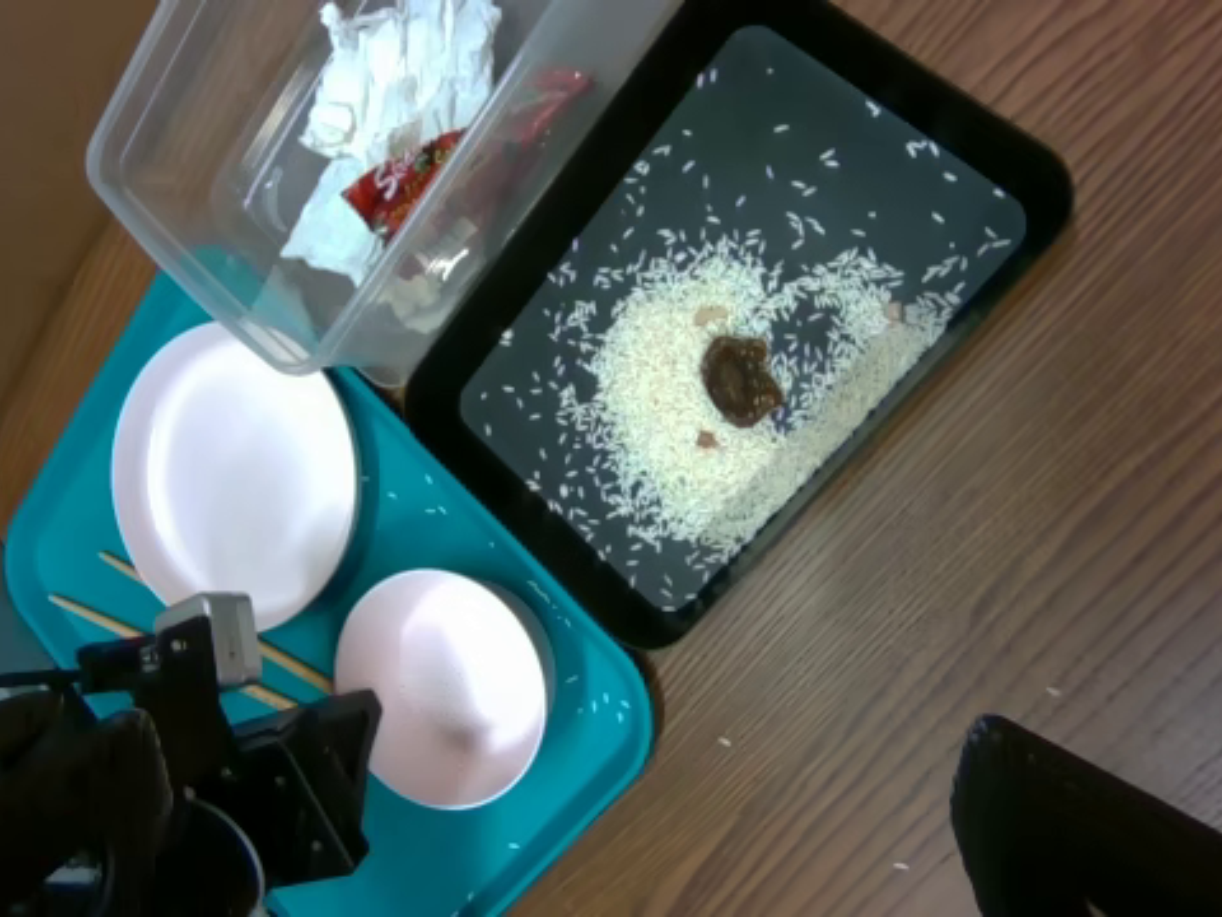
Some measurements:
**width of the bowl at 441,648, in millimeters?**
118

